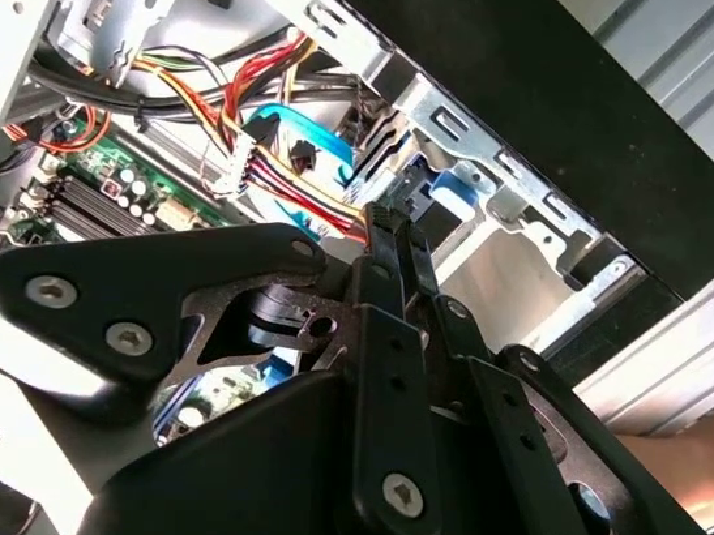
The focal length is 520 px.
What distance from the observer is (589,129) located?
0.496 feet

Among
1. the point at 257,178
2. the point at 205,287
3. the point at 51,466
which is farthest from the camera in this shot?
the point at 257,178

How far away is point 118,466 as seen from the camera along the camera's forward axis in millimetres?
66

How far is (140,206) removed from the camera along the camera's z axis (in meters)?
0.324

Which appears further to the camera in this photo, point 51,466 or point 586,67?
point 586,67

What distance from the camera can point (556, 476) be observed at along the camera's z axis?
81 millimetres

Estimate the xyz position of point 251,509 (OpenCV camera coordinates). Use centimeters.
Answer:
(-1.3, 2.9, 6.1)

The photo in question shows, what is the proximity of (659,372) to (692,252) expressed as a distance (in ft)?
0.933

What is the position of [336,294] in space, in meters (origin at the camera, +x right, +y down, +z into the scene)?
(-0.005, 0.006, 0.117)

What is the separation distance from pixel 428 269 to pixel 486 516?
3.06 inches

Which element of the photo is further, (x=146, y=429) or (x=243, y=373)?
(x=243, y=373)

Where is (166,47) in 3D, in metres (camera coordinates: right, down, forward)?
(-0.104, -0.120, 0.280)

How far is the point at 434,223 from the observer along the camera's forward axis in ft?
0.618

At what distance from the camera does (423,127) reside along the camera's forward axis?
0.517 feet

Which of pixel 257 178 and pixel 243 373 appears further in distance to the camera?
pixel 243 373

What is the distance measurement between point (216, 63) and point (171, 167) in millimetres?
71

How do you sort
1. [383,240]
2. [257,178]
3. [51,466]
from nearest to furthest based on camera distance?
[51,466] < [383,240] < [257,178]

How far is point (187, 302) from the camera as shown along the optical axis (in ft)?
0.280

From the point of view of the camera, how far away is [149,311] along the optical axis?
7.7cm

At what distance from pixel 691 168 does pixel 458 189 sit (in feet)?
0.227

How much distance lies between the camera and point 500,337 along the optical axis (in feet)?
0.799

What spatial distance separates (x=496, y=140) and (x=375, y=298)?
3.03 inches

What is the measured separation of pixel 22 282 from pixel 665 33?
1.134 ft
